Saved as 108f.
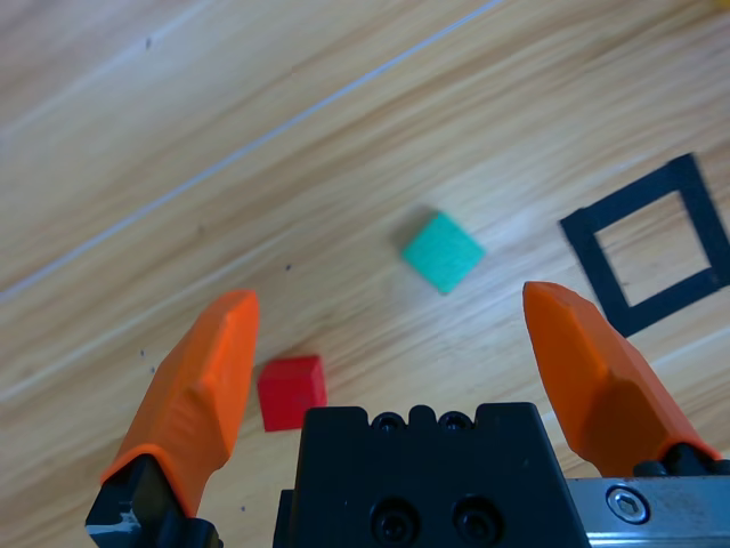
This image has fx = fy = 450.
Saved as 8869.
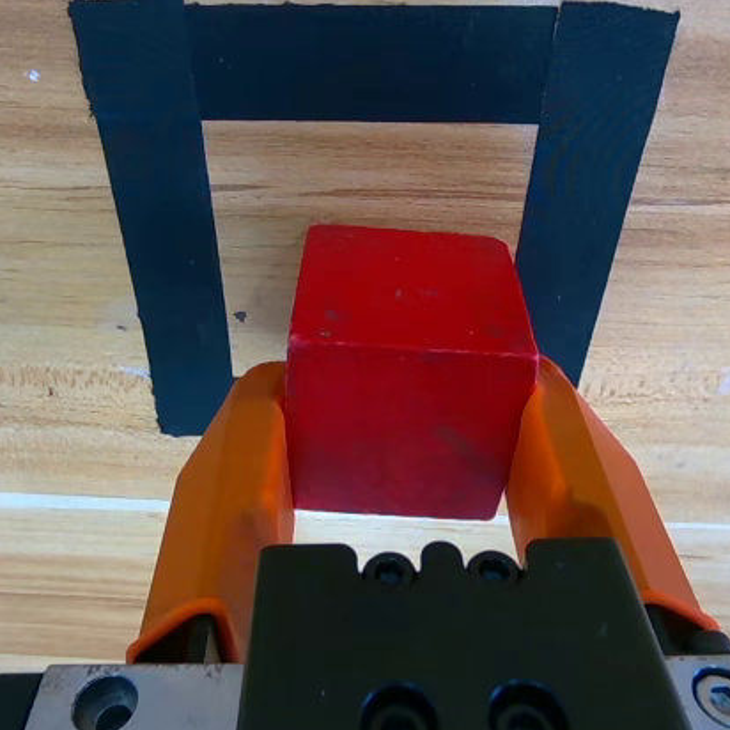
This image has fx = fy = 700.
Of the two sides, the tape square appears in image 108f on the right.
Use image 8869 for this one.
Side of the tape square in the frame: left.
